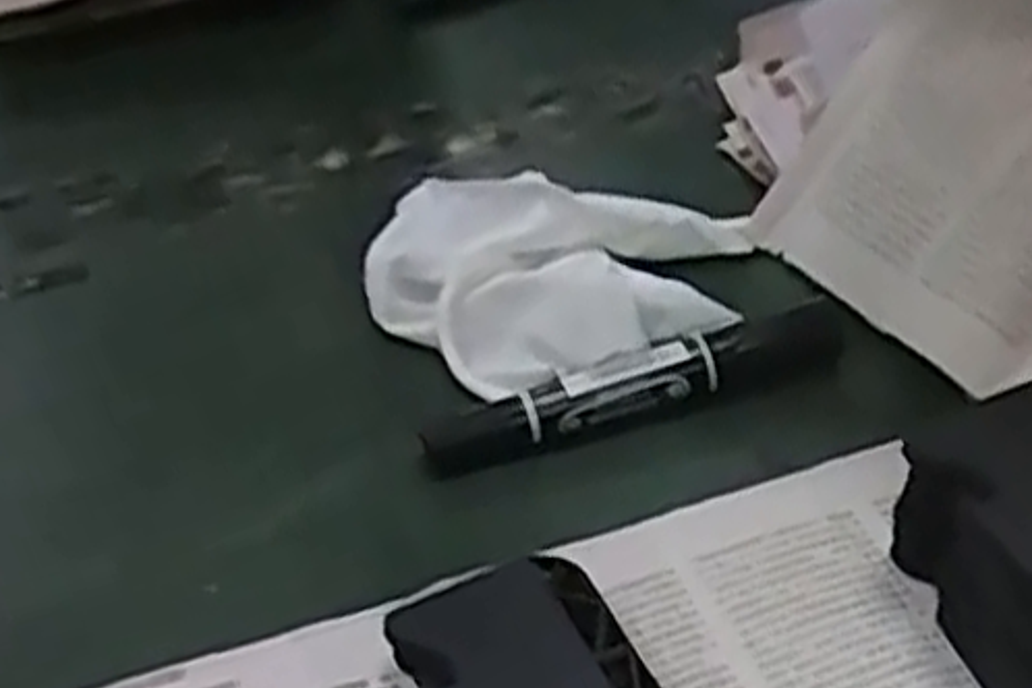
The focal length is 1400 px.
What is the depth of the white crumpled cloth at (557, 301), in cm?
49.4
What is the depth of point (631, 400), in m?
0.444
